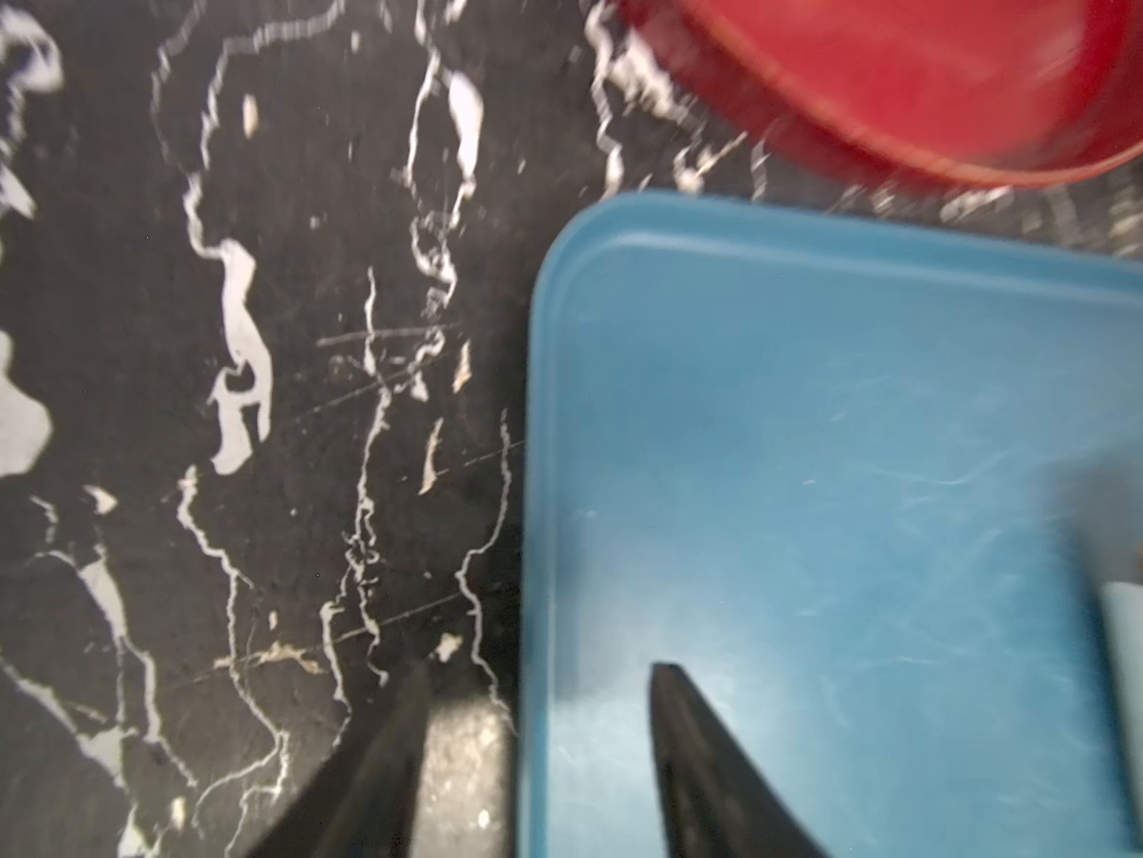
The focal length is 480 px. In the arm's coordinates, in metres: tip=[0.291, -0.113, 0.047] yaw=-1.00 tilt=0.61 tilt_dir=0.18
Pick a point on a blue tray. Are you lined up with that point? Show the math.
Blue tray: pixel (831, 406)
Spot straight below the gripper: (511, 635)
Error right in the image ≈ 0.102 m
Error up in the image ≈ 0.058 m
Image right, in the arm's axes = (cos(yaw), sin(yaw)) = (cos(-1.00), sin(-1.00)) = (0.540, -0.841)
Image up, in the arm's axes = (-sin(yaw), cos(yaw)) = (0.841, 0.540)
Move = error right × image right + error up × image up = 0.102 × (0.540, -0.841) + 0.058 × (0.841, 0.540) = (0.104, -0.054) m
Goal = tip + move = (0.291, -0.113) + (0.104, -0.054) = (0.395, -0.167) m
Length of the move = √(0.104² + (-0.054)²) = 0.117 m
Lined up (within 0.02 m)? 0.117 ≥ 0.02, so no
